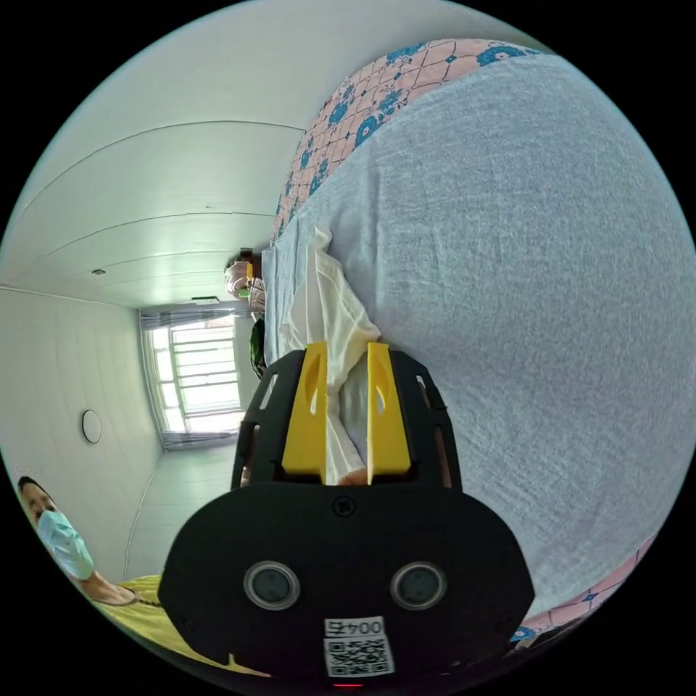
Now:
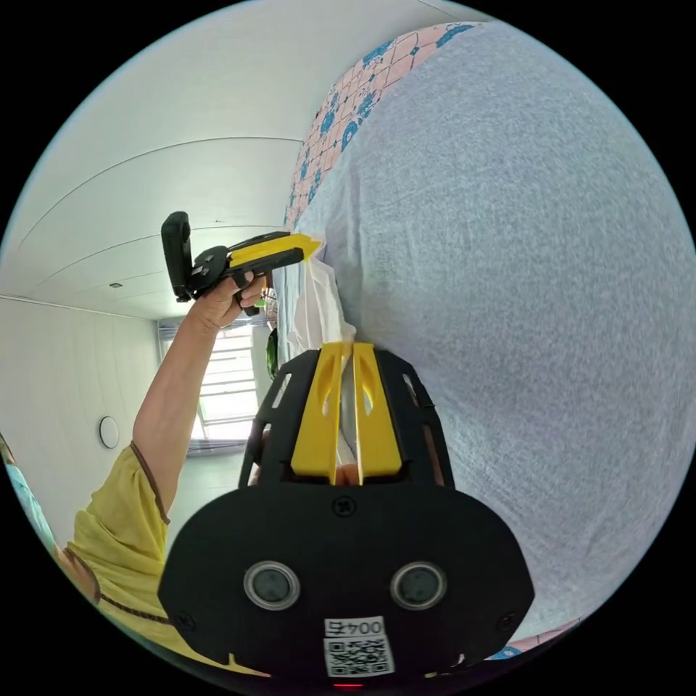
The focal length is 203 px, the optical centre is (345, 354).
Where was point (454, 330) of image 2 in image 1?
[480, 333]
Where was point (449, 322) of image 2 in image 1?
[475, 326]
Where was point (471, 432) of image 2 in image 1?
[491, 425]
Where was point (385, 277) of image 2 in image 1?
[406, 277]
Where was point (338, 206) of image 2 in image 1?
[350, 200]
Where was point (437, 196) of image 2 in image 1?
[470, 207]
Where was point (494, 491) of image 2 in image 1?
[510, 477]
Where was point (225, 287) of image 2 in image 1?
moved
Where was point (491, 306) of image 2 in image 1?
[516, 315]
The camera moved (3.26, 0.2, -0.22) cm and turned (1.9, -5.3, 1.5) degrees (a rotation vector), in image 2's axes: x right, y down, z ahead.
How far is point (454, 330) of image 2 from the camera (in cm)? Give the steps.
Match in image 1: (480, 333)
Lens distortion: too large to triangulate
Depth ~ 10.8 cm
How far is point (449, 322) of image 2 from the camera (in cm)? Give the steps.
Match in image 1: (475, 326)
Lens distortion: too large to triangulate
Depth ~ 11.1 cm
